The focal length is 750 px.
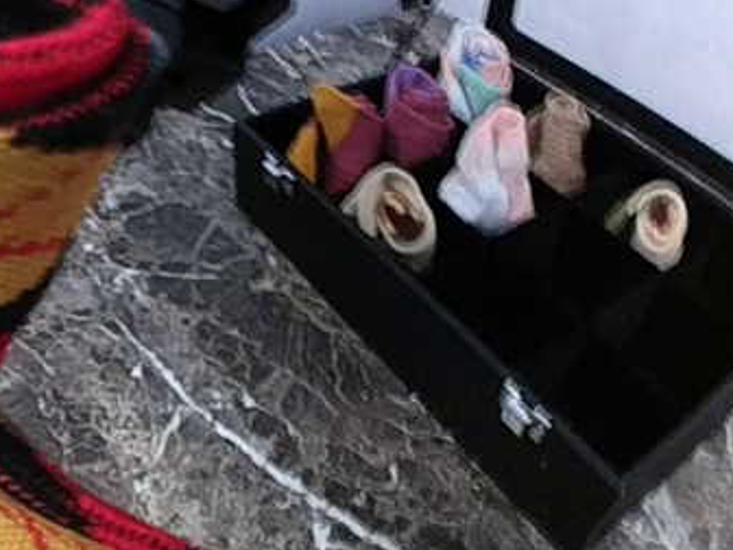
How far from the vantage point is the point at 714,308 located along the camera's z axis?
43.3cm

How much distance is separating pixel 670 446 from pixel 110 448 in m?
0.298

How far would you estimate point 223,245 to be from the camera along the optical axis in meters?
0.526

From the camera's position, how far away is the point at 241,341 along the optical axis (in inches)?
18.20

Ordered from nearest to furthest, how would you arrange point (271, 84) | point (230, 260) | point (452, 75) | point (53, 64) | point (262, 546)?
point (53, 64)
point (262, 546)
point (230, 260)
point (452, 75)
point (271, 84)

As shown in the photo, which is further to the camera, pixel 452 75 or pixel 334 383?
pixel 452 75

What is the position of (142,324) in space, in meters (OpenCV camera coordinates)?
(-0.143, 0.033, 0.465)

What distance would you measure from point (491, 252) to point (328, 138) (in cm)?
14.2

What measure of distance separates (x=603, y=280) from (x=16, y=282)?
16.62 inches

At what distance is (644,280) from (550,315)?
81 mm

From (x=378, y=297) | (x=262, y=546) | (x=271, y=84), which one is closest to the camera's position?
(x=262, y=546)

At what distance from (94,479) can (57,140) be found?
1.178 ft

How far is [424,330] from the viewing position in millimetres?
405

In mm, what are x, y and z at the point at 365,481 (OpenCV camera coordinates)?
(1, 112, 399)

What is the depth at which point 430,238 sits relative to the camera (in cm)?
45.1

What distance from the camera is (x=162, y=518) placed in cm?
36.9

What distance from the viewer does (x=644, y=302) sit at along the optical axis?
45.2 centimetres

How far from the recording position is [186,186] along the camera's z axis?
571 millimetres

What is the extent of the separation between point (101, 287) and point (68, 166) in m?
0.444

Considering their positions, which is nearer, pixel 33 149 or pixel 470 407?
pixel 33 149

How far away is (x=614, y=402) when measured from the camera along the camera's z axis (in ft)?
1.324

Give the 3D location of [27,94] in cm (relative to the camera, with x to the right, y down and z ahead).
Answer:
(-3.0, -1.6, 6.1)
